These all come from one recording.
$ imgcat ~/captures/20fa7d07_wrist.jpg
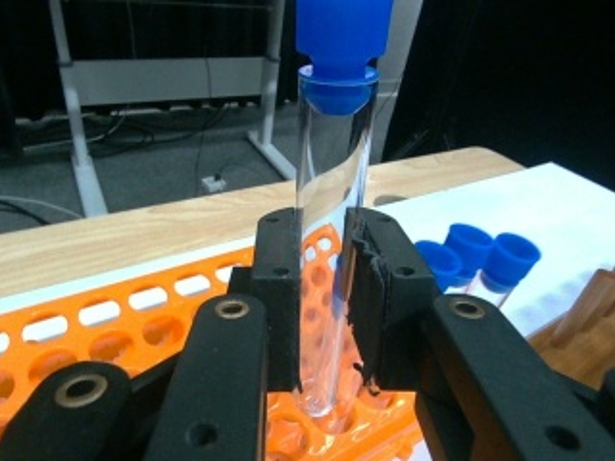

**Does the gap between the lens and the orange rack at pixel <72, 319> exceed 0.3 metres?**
No

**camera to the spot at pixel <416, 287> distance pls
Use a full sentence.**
The distance from the camera to the spot at pixel <416, 287> is 0.07 metres.

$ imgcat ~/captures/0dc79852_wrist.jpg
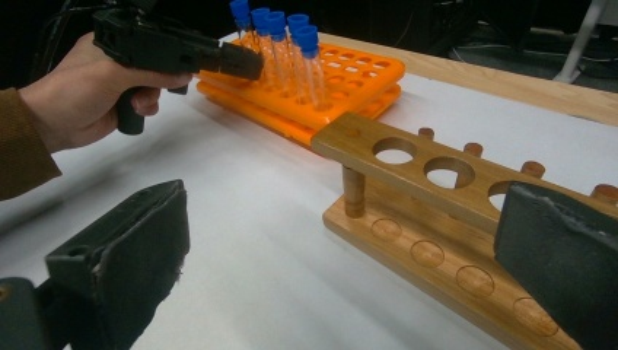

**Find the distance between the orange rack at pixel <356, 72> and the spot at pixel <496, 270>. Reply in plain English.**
Straight-line distance, the orange rack at pixel <356, 72> to the spot at pixel <496, 270>: 0.22 metres.

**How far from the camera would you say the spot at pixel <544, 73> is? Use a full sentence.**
The estimated depth of the spot at pixel <544, 73> from the camera is 1.48 metres.

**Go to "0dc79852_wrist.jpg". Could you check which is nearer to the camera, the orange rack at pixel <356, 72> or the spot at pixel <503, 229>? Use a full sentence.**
Of the orange rack at pixel <356, 72> and the spot at pixel <503, 229>, the lower depth value goes to the spot at pixel <503, 229>.

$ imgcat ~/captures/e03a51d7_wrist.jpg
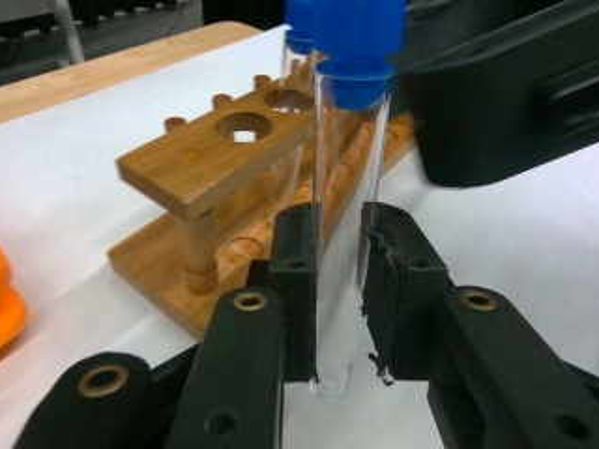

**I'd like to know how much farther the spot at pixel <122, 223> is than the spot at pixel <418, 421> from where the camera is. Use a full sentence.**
Relative to the spot at pixel <418, 421>, the spot at pixel <122, 223> is further back by 0.07 metres.

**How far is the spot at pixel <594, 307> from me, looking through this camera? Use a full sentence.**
The camera depth at the spot at pixel <594, 307> is 0.22 metres.

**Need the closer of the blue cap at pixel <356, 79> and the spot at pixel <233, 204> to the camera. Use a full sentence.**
Comparing how far the blue cap at pixel <356, 79> and the spot at pixel <233, 204> are from the camera, the nearer is the blue cap at pixel <356, 79>.

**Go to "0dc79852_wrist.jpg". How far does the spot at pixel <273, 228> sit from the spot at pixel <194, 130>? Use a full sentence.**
The direct distance between the spot at pixel <194, 130> and the spot at pixel <273, 228> works out to 0.19 metres.

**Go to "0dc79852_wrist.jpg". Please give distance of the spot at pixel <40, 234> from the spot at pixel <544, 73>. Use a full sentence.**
A straight line from the spot at pixel <40, 234> to the spot at pixel <544, 73> would be 1.88 metres long.

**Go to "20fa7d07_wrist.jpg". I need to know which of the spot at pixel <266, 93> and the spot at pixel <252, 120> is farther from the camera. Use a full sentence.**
For the spot at pixel <266, 93> versus the spot at pixel <252, 120>, the deeper object is the spot at pixel <252, 120>.

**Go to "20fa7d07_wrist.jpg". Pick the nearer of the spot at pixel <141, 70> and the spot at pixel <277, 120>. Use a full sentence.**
Checking the spot at pixel <141, 70> against the spot at pixel <277, 120>, the one with less depth is the spot at pixel <141, 70>.

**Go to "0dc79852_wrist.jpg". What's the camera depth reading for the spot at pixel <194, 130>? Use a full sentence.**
The spot at pixel <194, 130> lies at roughly 0.37 metres from the camera.

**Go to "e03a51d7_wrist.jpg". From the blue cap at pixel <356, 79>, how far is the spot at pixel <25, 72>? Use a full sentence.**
From the blue cap at pixel <356, 79> to the spot at pixel <25, 72> it is 2.00 metres.

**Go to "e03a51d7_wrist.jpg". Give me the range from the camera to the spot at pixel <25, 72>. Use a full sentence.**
The depth of the spot at pixel <25, 72> is 1.62 metres.

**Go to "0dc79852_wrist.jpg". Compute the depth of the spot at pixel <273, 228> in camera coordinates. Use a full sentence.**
Along the camera's viewing axis, the spot at pixel <273, 228> is 0.25 metres out.

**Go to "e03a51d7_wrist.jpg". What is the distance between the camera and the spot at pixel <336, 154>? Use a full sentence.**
The camera sees the spot at pixel <336, 154> at a depth of 0.07 metres.

